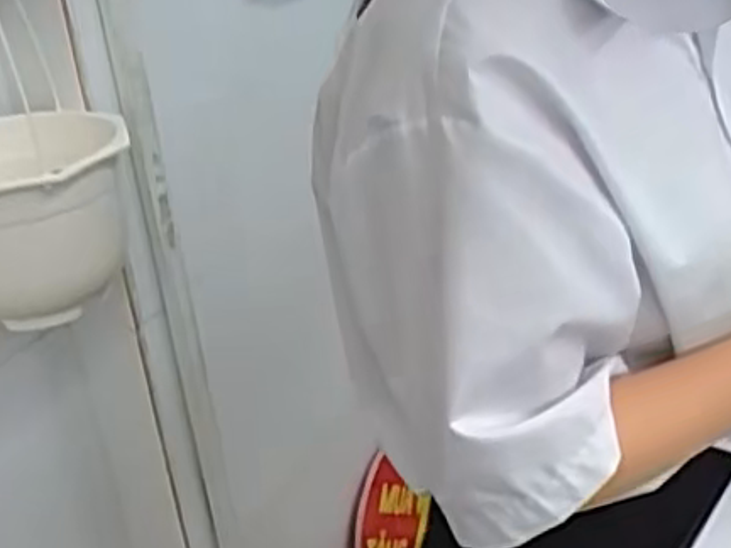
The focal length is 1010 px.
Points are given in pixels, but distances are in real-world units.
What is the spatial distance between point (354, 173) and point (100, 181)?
0.357 meters

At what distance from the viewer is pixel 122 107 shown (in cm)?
108.0

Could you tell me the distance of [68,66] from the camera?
113.8 cm

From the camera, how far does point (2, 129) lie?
3.270 ft

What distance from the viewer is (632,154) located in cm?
66.0

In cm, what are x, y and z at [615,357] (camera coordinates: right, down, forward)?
(14.6, 4.9, 60.3)

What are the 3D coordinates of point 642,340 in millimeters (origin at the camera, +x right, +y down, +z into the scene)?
(170, 41, 633)

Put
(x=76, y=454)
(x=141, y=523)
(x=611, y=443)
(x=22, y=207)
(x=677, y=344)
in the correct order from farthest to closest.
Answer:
(x=141, y=523)
(x=76, y=454)
(x=22, y=207)
(x=677, y=344)
(x=611, y=443)

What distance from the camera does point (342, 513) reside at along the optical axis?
5.658 ft

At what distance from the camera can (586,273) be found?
0.500 m

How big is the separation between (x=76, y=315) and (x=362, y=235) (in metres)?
0.366

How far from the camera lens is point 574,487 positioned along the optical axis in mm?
550

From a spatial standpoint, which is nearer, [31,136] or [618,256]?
[618,256]

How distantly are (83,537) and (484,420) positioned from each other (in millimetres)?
800

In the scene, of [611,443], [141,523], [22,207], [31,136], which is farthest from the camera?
[141,523]

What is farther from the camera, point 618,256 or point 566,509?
point 566,509

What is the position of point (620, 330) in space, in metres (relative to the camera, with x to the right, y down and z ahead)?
(0.139, 0.031, 0.562)

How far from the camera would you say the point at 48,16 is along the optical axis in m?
1.153

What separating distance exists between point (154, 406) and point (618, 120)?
74.0 cm

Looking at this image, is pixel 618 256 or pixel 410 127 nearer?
pixel 618 256

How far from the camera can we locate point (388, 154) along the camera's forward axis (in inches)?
23.09

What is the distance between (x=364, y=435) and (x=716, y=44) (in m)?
1.263

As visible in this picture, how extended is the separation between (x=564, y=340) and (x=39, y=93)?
83.4cm
